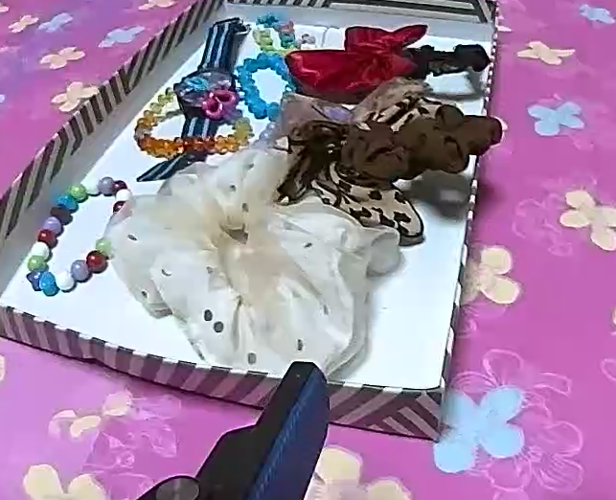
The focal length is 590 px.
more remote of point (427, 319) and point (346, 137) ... point (346, 137)
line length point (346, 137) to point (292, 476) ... 20.4 cm
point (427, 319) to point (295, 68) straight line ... 19.4 cm
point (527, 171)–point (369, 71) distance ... 11.6 cm
